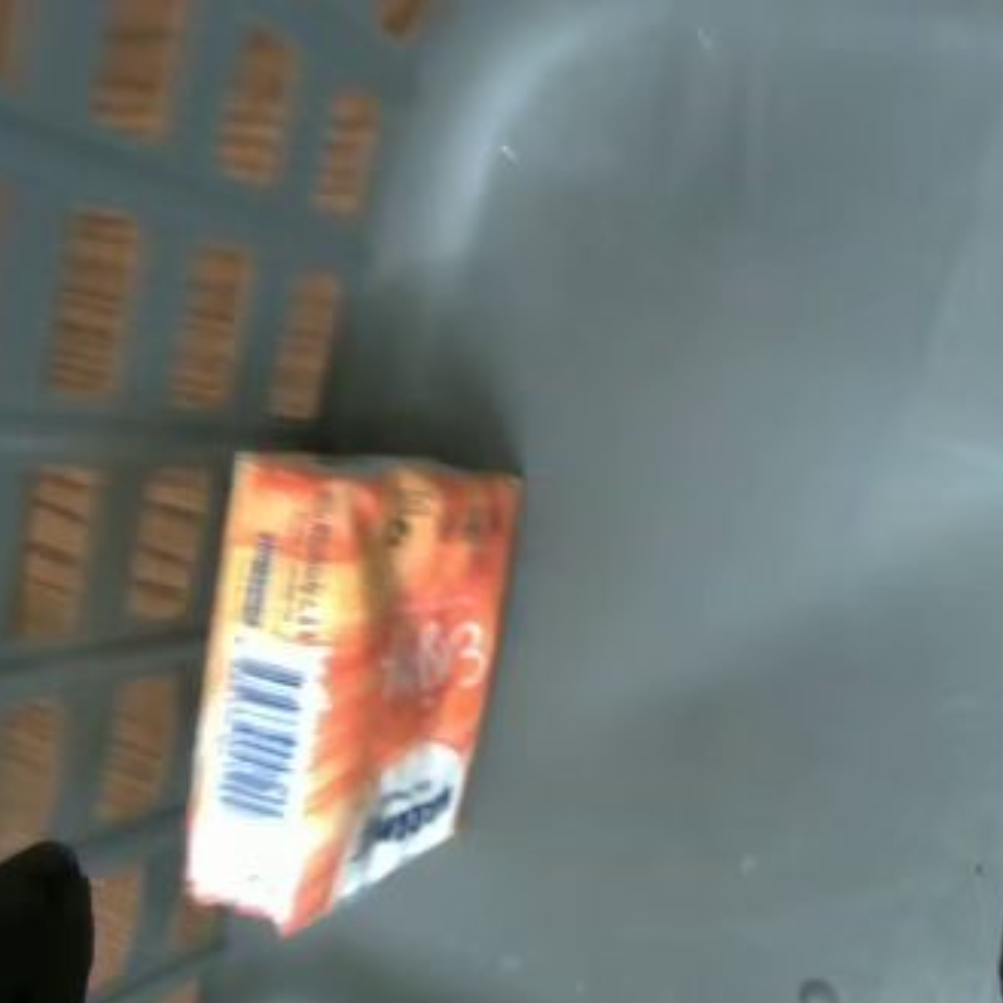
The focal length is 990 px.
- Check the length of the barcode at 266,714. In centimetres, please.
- 2.7 cm
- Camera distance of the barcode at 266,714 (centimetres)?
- 15.7 cm
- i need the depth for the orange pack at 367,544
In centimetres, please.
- 15.8 cm
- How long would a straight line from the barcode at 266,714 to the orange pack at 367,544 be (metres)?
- 0.031 m
